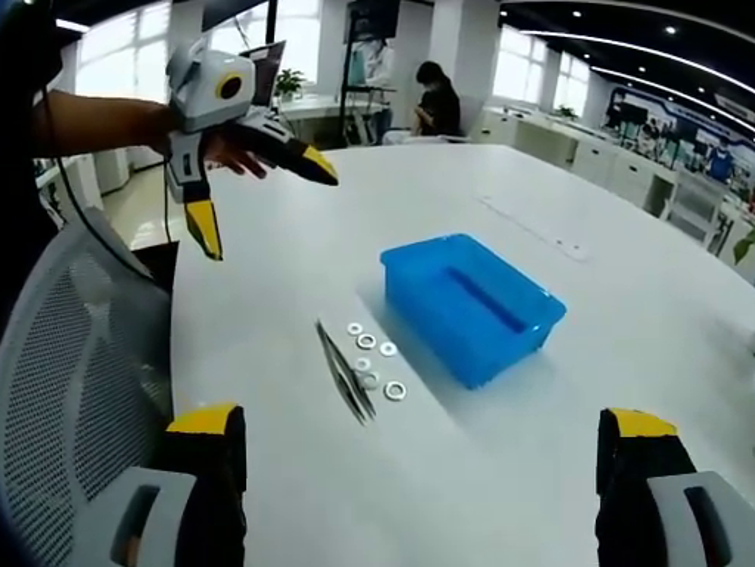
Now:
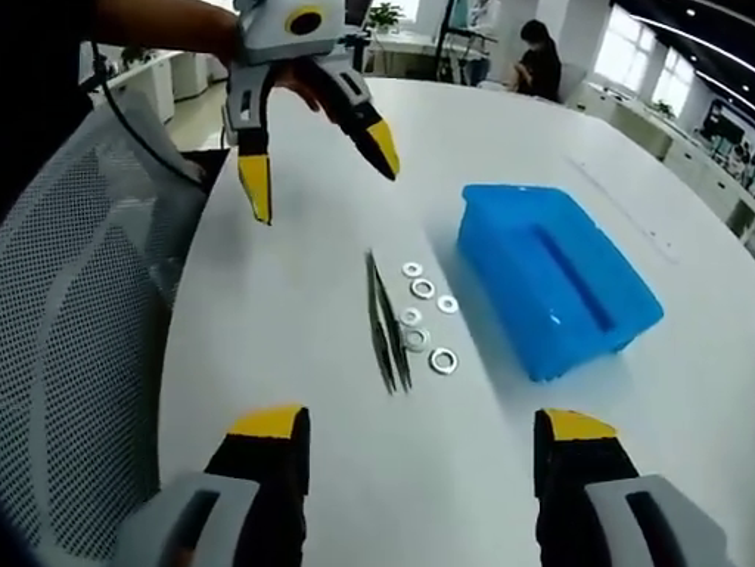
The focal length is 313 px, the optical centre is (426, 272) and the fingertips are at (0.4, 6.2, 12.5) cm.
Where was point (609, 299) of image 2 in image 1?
[520, 311]
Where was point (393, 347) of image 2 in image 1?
[355, 390]
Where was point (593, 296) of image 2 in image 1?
[507, 312]
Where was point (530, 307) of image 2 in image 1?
[451, 336]
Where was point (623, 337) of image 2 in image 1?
[537, 337]
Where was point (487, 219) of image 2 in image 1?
[405, 275]
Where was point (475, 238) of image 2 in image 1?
[398, 293]
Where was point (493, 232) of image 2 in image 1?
[411, 285]
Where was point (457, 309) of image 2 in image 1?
[396, 350]
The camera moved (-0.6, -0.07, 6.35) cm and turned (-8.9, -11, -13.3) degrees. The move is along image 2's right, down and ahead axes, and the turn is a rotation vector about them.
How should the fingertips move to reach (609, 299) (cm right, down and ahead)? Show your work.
Same point in image 1: (520, 311)
Lens distortion: too large to triangulate
Depth ≈ 24.7 cm
Right of the camera ≈ 16.5 cm
Down from the camera ≈ 2.4 cm
From the fingertips = (right, down, depth) - fingertips = (16.5, 2.4, 24.7) - (0.4, 6.2, 12.5) = (16.1, -3.8, 12.2) cm
Between the fingers? no
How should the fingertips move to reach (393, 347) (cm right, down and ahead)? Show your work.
Same point in image 1: (355, 390)
Lens distortion: too large to triangulate
Depth ≈ 20.3 cm
Right of the camera = (x - centre x) · depth / focal length = (393 - 426) · 20.3 / 313 = -2.1 cm
Down from the camera = (y - centre y) · depth / focal length = (347 - 272) · 20.3 / 313 = 4.9 cm
From the fingertips = (right, down, depth) - fingertips = (-2.1, 4.9, 20.3) - (0.4, 6.2, 12.5) = (-2.5, -1.3, 7.8) cm
Between the fingers? no
